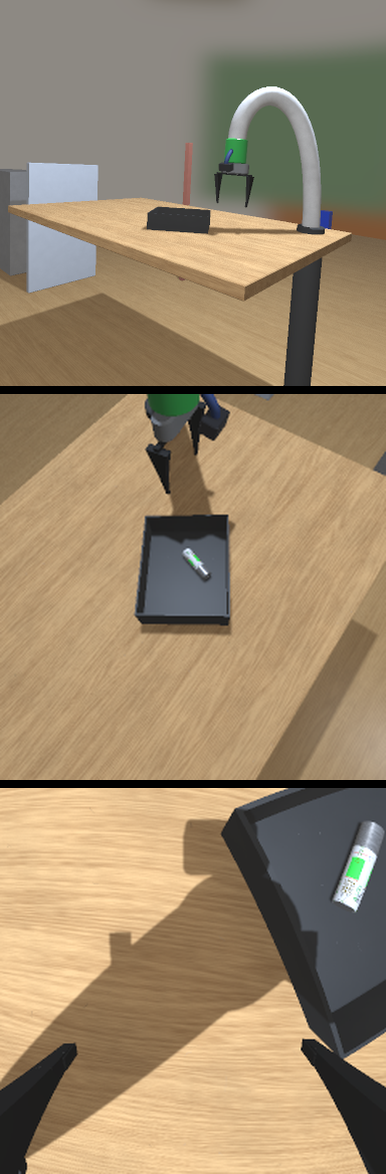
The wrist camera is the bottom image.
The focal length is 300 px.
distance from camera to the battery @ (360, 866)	0.164 m.
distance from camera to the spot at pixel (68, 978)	0.195 m.
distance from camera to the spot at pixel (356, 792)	0.165 m.
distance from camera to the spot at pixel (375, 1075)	0.228 m.
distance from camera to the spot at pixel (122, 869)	0.179 m.
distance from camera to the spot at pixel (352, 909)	0.171 m.
